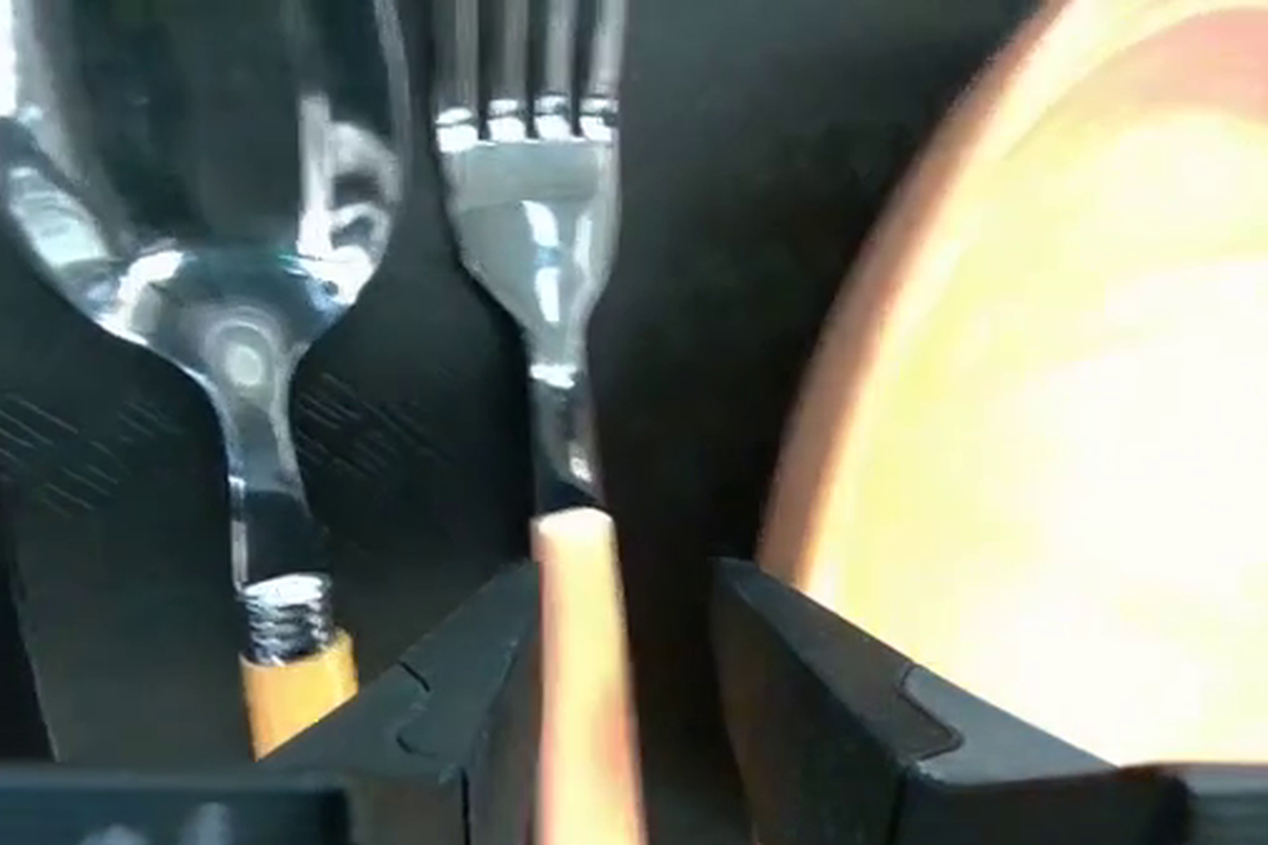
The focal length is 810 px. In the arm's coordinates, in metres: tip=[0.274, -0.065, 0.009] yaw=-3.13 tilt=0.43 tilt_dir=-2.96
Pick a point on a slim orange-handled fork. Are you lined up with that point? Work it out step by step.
Slim orange-handled fork: at (557, 377)
Spot straight below the gripper: (613, 578)
Offset right in the picture ≈ -0.007 m
Offset up in the picture ≈ 0.028 m
Picture right, in the arm's axes = (cos(yaw), sin(yaw)) = (cos(-3.13), sin(-3.13)) = (-1.000, -0.012)
Picture up, in the arm's axes = (-sin(yaw), cos(yaw)) = (0.012, -1.000)
Move = offset right · picture right + offset up · picture up = -0.007 · (-1.000, -0.012) + 0.028 · (0.012, -1.000) = (0.007, -0.028) m
New position = tip + move = (0.274, -0.065) + (0.007, -0.028) = (0.281, -0.093) m
Length of the move = √(0.007² + (-0.028)²) = 0.029 m
Lined up (within 0.02 m)? 0.029 ≥ 0.02, so no
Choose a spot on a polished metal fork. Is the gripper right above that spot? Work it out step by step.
Polished metal fork: at (540, 277)
Spot straight below the gripper: (613, 578)
Offset right in the picture ≈ -0.009 m
Offset up in the picture ≈ 0.042 m
Picture right, in the arm's axes = (cos(yaw), sin(yaw)) = (cos(-3.13), sin(-3.13)) = (-1.000, -0.012)
Picture up, in the arm's axes = (-sin(yaw), cos(yaw)) = (0.012, -1.000)
Move = offset right · picture right + offset up · picture up = -0.009 · (-1.000, -0.012) + 0.042 · (0.012, -1.000) = (0.010, -0.042) m
New position = tip + move = (0.274, -0.065) + (0.010, -0.042) = (0.284, -0.107) m
Length of the move = √(0.010² + (-0.042)²) = 0.043 m
Lined up (within 0.02 m)? 0.043 ≥ 0.02, so no
